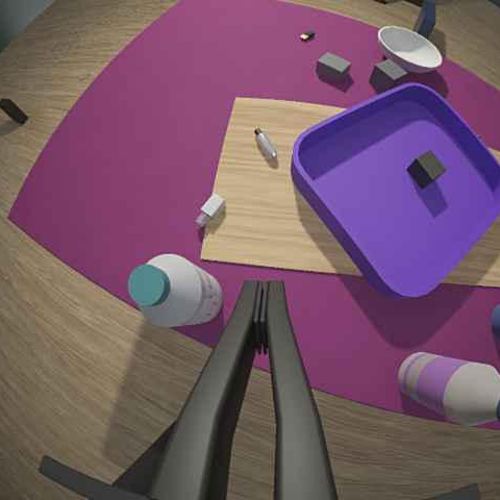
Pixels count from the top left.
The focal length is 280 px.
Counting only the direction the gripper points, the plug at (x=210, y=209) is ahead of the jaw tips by 8.4 inches.
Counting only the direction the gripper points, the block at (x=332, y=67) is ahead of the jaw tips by 15.5 inches.
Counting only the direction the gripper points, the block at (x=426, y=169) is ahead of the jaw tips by 9.8 inches.
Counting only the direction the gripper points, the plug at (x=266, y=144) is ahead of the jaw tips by 11.1 inches.
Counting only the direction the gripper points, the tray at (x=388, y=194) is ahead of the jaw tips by 10.0 inches.
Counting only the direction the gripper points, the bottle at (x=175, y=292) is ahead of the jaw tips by 2.6 inches.
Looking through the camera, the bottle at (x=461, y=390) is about 7.1 inches away.
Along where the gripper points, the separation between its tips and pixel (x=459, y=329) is 5.1 inches.
